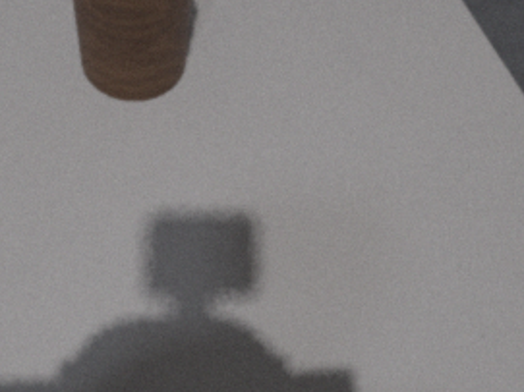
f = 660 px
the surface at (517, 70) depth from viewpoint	1435 millimetres
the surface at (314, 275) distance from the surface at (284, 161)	48 millimetres
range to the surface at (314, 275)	240 millimetres
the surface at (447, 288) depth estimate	246 millimetres
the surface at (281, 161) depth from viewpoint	259 millimetres
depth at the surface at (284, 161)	260 millimetres
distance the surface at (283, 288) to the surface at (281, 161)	52 millimetres
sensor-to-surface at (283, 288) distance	236 millimetres
